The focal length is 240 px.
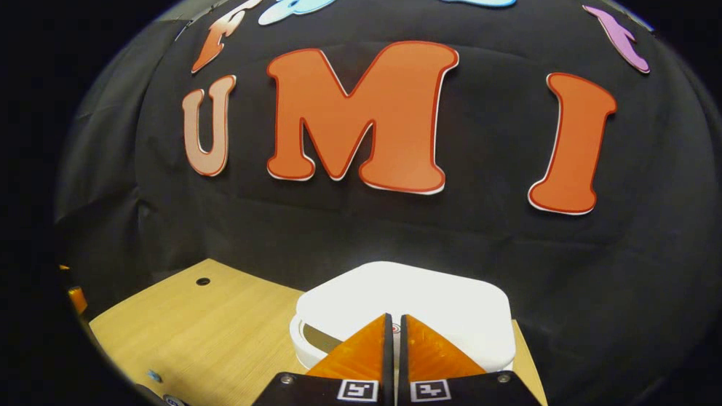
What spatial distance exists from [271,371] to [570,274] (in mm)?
673

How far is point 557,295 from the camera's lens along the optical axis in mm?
354

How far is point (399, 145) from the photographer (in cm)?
36.6

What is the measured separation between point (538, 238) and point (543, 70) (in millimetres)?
346

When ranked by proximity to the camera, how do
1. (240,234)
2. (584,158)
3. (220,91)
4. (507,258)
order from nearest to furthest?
1. (584,158)
2. (507,258)
3. (220,91)
4. (240,234)

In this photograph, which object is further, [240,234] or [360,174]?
[240,234]

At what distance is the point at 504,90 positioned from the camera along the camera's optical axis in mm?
273

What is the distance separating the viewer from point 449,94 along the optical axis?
30.8cm

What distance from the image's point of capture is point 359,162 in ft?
1.318

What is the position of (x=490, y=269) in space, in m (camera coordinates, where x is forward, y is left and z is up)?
(0.396, -0.255, -0.149)

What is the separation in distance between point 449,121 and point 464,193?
0.449 feet

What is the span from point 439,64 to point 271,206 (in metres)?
0.466

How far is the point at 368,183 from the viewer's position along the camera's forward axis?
0.412m

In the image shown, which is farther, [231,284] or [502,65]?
[231,284]

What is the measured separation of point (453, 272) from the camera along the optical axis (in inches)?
16.80

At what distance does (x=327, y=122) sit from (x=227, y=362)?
583 mm

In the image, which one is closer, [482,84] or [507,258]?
[482,84]

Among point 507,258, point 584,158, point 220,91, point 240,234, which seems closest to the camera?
point 584,158

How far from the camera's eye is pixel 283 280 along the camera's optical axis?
634mm

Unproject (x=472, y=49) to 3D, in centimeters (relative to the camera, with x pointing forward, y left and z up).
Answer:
(26.4, -16.1, 28.3)

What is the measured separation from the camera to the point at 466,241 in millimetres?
393

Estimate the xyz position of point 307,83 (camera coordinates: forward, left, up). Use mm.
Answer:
(365, 104, 244)

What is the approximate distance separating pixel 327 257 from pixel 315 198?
16.1cm
